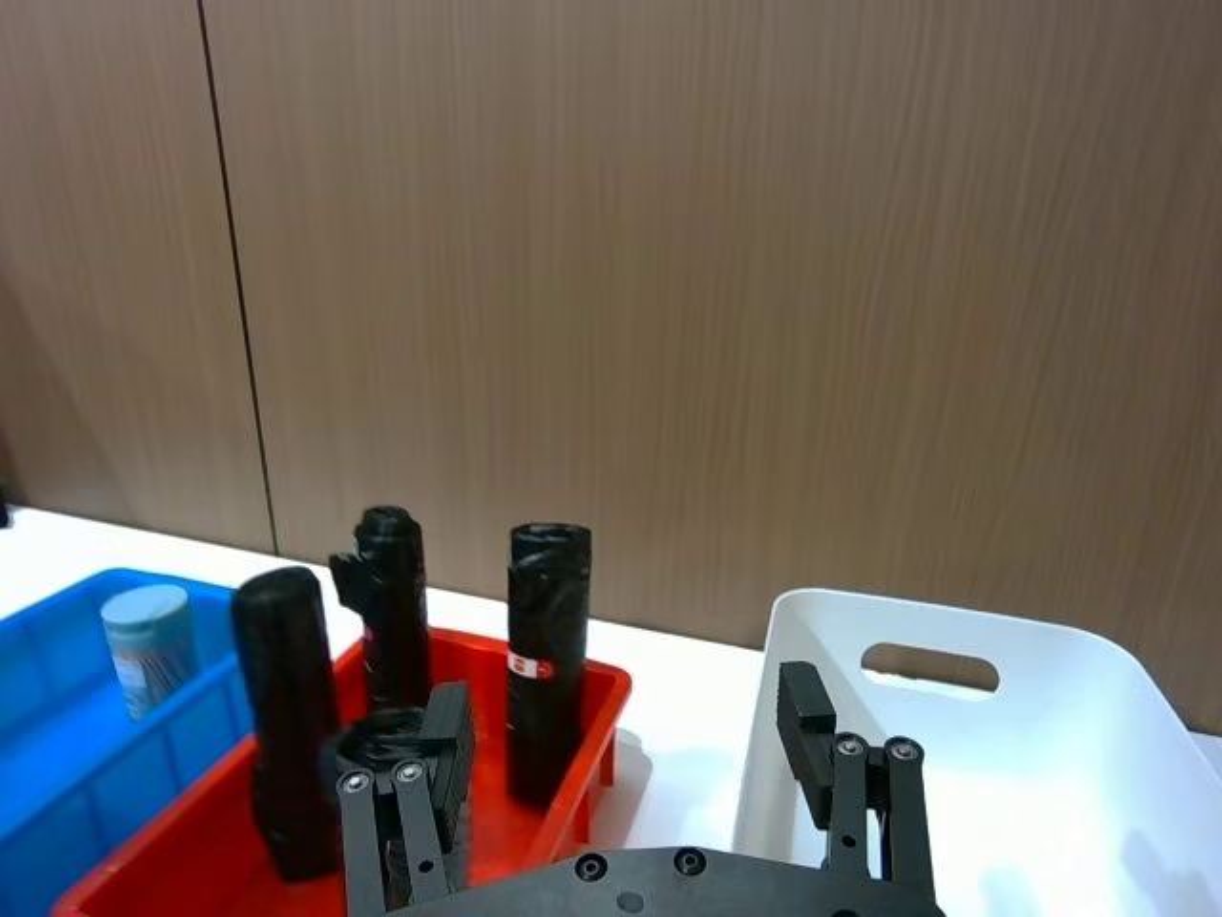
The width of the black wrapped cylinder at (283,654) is 1.5 in.
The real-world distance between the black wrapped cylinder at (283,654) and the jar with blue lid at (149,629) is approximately 7.3 in.
